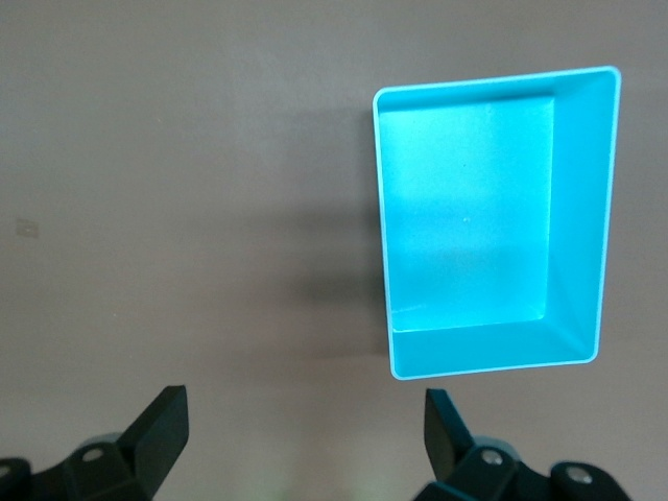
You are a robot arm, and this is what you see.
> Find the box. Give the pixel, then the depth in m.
<492, 214>, 0.520 m
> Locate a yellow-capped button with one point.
I don't see the yellow-capped button anywhere in the frame.
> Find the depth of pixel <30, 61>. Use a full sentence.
Looking through the camera, pixel <30, 61> is about 0.470 m away.
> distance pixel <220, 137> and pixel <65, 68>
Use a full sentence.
Taking depth into account, pixel <220, 137> and pixel <65, 68> are 0.195 m apart.
